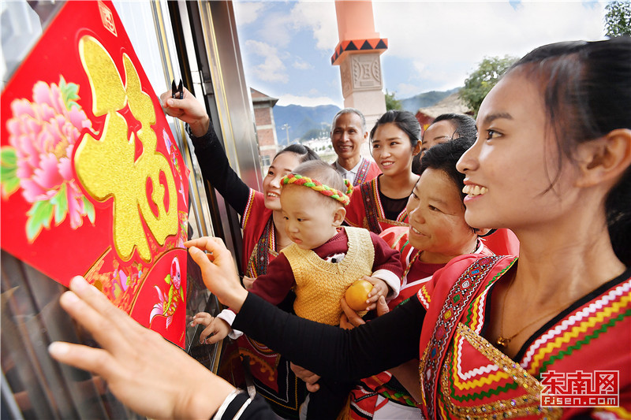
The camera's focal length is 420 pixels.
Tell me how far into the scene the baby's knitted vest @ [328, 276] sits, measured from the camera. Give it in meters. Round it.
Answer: 1.0
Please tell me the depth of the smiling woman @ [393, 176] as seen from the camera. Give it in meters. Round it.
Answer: 1.4
